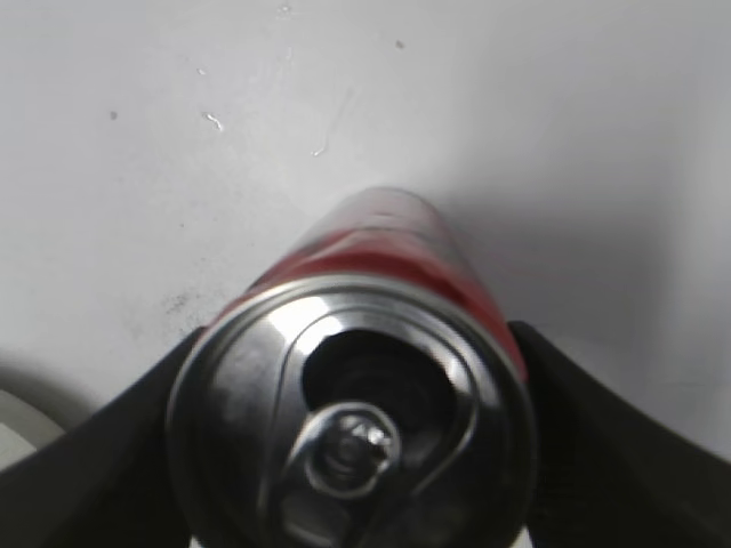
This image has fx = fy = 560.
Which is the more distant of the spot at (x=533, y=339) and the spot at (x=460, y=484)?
The spot at (x=533, y=339).
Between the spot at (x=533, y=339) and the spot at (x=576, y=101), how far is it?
11.6 cm.
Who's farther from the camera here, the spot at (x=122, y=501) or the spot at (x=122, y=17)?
The spot at (x=122, y=17).
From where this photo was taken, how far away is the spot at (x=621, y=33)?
18.9 cm.
